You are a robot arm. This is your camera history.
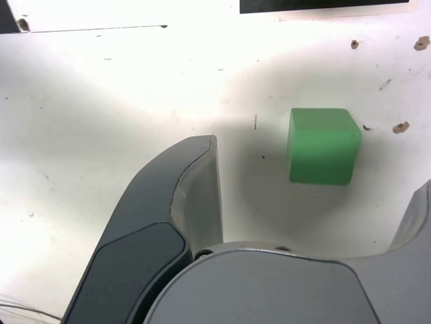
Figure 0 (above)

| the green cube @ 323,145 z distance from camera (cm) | 16.1 |
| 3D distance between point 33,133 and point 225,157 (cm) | 18.8 |
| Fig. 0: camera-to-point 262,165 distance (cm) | 22.6 |
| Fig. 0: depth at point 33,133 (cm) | 25.2 |
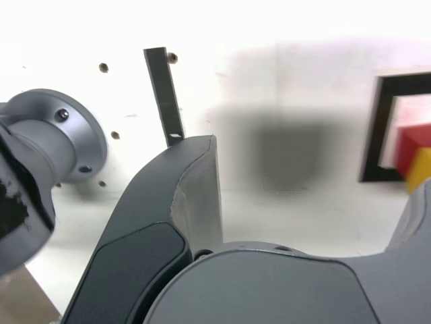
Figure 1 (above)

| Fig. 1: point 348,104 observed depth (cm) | 22.6 |
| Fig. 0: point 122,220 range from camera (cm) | 7.8 |
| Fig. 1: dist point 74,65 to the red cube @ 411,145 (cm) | 29.9 |
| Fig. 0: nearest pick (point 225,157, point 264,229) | point 225,157 |
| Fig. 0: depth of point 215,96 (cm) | 20.2 |
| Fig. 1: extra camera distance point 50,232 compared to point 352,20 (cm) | 3.8 |
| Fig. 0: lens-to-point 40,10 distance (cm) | 19.1 |
